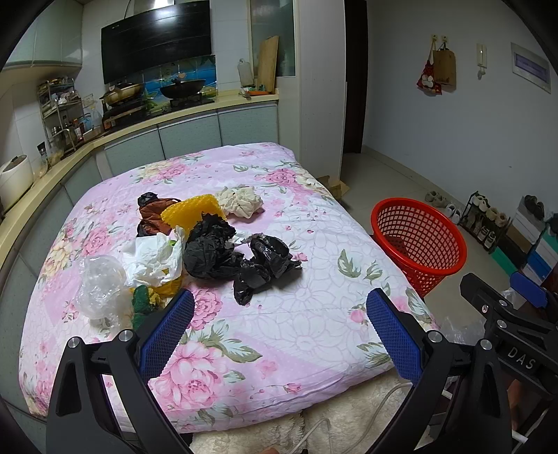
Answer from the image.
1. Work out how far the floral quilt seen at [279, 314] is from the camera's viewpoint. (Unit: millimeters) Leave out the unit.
211
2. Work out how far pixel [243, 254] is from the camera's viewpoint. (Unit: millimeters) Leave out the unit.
259
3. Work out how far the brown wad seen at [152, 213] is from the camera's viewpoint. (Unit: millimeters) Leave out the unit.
305
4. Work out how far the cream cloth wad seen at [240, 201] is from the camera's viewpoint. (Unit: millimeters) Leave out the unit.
319
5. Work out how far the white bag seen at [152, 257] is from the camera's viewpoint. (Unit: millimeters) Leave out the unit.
218
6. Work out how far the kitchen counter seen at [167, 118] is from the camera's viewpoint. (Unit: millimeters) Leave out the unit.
968
